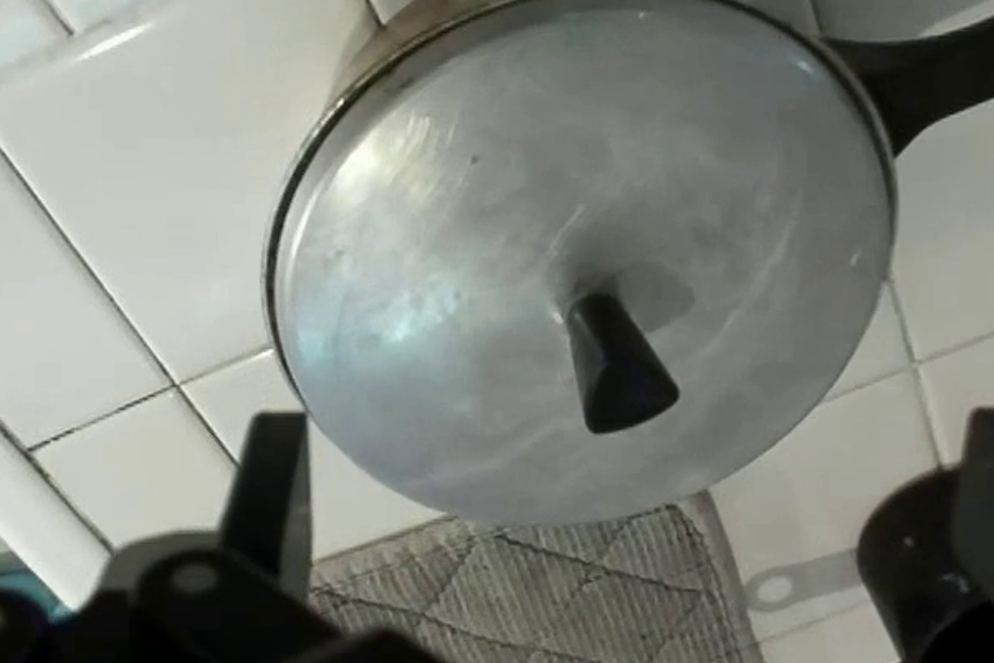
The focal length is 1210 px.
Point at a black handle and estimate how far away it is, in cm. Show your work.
Position in the image: (629, 389)
Edge pixels: (577, 378), (648, 342)
Size in pixels = sqrt((648 - 577)**2 + (378 - 342)**2) = 80 px
Real size ~ 1.8 cm
Distance from the camera = focal length * real size / size in pixels = 1210 * 1.8 / 80 = 27.2 cm
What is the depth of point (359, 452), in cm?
32.2
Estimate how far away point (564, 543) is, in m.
0.428
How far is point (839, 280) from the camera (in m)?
0.302
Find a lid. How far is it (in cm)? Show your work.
Position in the image: (578, 257)
Edge pixels: (302, 157), (853, 349)
Size in pixels = sqrt((853 - 302)**2 + (349 - 157)**2) = 583 px
Real size ~ 15.0 cm
Distance from the camera = focal length * real size / size in pixels = 1210 * 15.0 / 583 = 31.1 cm
